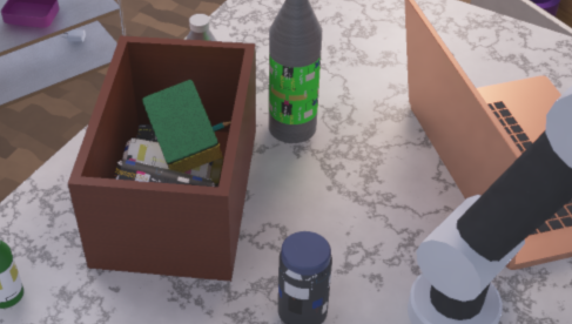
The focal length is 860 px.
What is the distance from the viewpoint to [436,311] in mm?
1089

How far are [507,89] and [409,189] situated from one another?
0.275 m

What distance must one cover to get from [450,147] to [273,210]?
0.883ft

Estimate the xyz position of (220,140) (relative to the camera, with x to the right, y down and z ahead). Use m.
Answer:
(-0.103, -0.034, 1.345)

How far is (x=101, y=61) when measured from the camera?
2.477 m

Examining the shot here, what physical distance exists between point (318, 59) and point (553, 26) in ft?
2.723

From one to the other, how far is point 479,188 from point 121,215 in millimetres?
481

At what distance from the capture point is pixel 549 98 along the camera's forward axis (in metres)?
1.413

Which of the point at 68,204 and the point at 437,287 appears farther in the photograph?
the point at 68,204

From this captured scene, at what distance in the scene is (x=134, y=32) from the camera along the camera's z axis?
2.600 meters

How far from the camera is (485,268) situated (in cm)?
98.2

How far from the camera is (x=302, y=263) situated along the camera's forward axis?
101.6cm

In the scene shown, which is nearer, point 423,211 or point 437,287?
point 437,287

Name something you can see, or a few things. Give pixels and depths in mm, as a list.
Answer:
- bottle (295,59): 1230 mm
- sponge (182,127): 1163 mm
- jar (304,279): 1023 mm

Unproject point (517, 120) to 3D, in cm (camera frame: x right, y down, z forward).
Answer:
(35.7, -6.4, 137.5)

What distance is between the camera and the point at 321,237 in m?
1.045

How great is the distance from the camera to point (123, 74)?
124.2 centimetres
